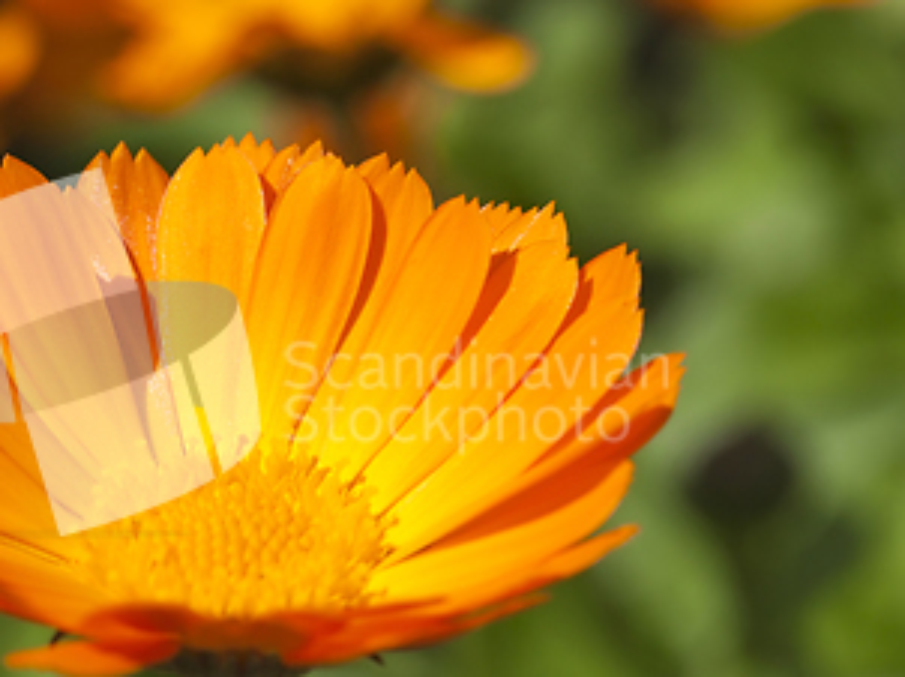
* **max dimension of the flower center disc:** 0.7 inches
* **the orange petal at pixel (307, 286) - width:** 0.2 inches
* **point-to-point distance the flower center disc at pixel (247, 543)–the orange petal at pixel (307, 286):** 0.6 inches
